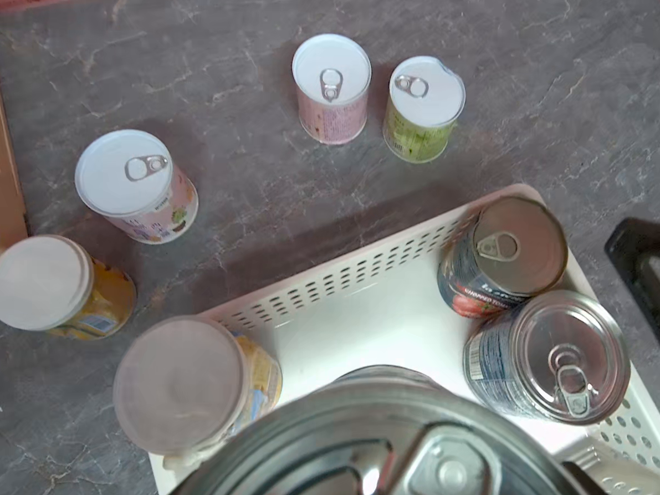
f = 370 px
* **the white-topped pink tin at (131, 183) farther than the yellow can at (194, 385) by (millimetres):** 135
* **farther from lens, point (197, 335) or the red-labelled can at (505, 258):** red-labelled can at (505, 258)
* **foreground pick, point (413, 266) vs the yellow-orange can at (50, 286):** yellow-orange can at (50, 286)
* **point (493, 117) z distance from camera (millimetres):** 425
